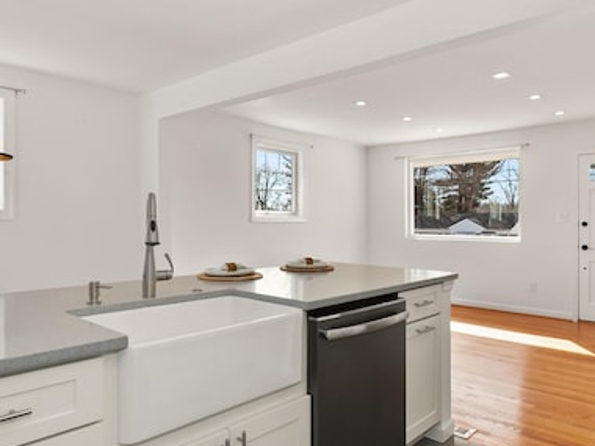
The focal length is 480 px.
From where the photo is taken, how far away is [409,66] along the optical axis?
150 inches

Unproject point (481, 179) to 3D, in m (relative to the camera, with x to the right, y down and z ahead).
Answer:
(2.61, -0.62, 6.70)

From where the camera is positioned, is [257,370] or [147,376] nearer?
[147,376]

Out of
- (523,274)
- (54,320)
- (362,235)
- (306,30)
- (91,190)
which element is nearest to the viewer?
(54,320)

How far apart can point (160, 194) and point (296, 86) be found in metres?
1.91

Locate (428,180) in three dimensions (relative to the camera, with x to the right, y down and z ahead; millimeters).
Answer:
(2016, -650, 7289)

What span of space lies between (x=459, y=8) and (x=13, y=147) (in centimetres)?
358

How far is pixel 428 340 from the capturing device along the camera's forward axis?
2502mm

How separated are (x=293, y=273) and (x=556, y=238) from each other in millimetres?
4547

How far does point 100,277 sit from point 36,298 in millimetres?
2768

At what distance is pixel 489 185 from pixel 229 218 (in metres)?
3.65

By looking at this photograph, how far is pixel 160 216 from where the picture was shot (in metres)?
4.77

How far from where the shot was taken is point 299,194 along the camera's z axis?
6.71 m

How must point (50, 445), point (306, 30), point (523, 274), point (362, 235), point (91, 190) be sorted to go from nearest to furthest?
point (50, 445)
point (306, 30)
point (91, 190)
point (523, 274)
point (362, 235)

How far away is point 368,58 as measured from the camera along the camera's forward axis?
2.94 meters

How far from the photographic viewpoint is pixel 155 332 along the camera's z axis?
1.97 meters

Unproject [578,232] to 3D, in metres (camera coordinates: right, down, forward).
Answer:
(3.42, 0.11, 5.71)

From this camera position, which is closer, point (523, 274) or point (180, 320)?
point (180, 320)

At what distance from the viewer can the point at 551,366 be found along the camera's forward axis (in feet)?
12.8

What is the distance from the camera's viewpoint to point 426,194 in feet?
24.0

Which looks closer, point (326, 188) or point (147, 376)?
point (147, 376)

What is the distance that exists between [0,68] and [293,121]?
307 centimetres

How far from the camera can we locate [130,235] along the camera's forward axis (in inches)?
187
